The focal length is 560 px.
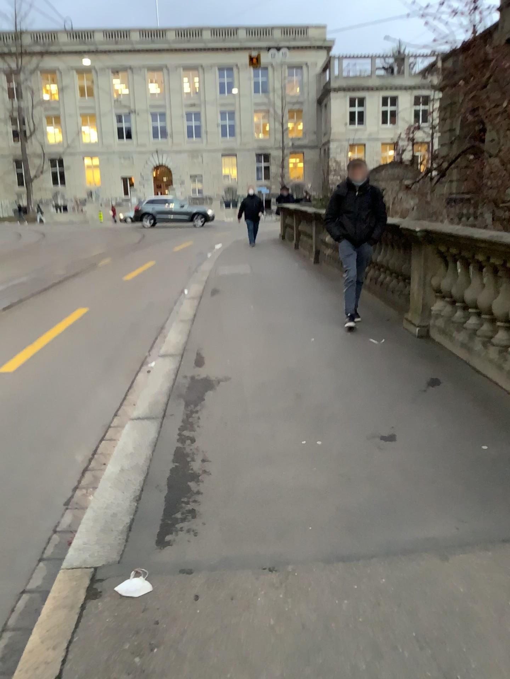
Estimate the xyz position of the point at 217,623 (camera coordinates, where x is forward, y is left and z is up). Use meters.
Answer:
(1.99, 0.13, -1.03)

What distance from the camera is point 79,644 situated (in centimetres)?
191

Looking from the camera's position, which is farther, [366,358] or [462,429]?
[366,358]

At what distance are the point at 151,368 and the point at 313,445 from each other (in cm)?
210

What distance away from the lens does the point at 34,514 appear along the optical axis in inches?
115

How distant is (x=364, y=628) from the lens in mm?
1937

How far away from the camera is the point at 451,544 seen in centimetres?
234

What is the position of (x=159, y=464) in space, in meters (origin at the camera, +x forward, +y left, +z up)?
(3.19, 0.54, -0.75)

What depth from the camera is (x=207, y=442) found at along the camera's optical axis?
11.2ft

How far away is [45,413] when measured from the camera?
4293 millimetres

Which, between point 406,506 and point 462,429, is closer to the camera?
point 406,506

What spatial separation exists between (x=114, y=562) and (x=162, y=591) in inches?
11.9

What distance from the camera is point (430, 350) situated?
4.85 meters

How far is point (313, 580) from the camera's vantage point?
2189 millimetres

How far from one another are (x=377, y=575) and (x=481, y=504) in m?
0.71

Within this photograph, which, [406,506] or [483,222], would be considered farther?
[483,222]

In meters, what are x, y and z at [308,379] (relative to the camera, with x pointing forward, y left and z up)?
(4.32, -0.42, -0.36)

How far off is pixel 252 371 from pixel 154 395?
2.65 feet

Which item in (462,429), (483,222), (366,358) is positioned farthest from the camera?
(366,358)

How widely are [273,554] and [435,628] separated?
0.70m

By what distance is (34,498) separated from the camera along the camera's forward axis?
3.08 meters

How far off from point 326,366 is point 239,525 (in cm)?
218

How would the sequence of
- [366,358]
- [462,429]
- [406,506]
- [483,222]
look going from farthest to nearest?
[366,358]
[483,222]
[462,429]
[406,506]
